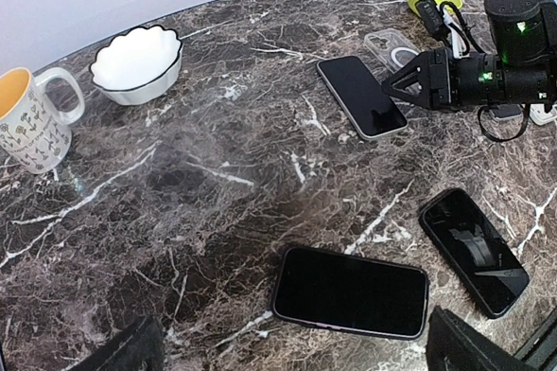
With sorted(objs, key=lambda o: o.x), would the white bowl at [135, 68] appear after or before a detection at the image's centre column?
before
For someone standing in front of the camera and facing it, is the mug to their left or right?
right
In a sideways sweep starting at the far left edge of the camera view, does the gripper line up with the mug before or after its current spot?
before
